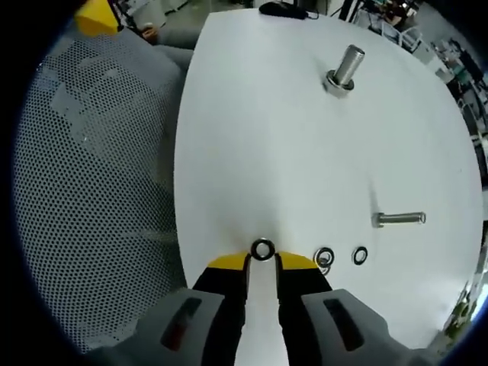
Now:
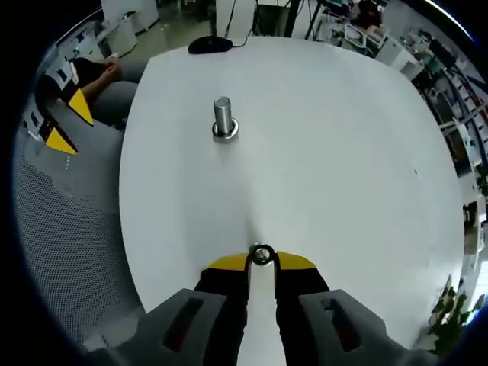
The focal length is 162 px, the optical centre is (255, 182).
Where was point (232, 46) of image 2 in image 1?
[306, 16]
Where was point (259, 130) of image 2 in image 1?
[362, 96]
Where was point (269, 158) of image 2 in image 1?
[376, 124]
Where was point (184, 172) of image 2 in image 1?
[292, 117]
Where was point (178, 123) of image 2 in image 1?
[271, 66]
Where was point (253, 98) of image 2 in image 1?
hidden
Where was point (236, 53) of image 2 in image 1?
[312, 25]
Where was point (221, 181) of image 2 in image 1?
[338, 136]
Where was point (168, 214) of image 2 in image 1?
[269, 168]
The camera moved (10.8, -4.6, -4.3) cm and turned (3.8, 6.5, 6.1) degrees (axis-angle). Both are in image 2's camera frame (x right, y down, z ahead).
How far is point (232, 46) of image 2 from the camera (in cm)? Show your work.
Same point in image 1: (306, 16)
Lens distortion: too large to triangulate
Estimated depth ~ 29.1 cm
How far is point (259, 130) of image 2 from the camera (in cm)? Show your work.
Same point in image 1: (362, 96)
Lens distortion: too large to triangulate
Estimated depth ~ 22.9 cm
